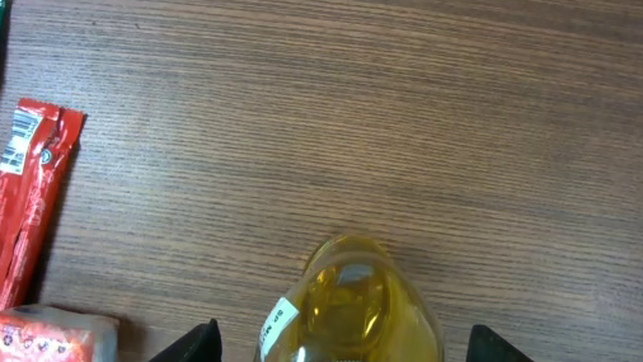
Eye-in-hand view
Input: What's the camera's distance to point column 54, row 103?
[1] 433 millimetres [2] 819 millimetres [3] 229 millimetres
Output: [3]
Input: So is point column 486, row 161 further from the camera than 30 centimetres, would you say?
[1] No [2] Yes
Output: [1]
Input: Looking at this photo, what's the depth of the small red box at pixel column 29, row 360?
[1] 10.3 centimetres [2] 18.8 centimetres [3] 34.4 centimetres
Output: [2]
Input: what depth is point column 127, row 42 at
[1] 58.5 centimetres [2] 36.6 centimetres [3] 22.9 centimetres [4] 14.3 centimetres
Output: [3]
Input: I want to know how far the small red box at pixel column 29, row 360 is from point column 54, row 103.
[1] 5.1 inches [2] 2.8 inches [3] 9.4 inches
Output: [1]
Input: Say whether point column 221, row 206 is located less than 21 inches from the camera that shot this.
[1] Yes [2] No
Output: [1]
